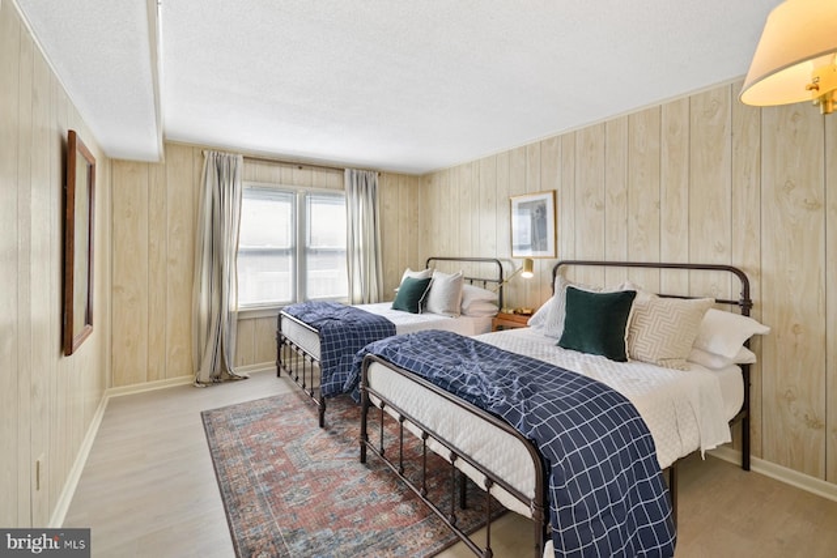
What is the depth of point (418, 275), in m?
4.316
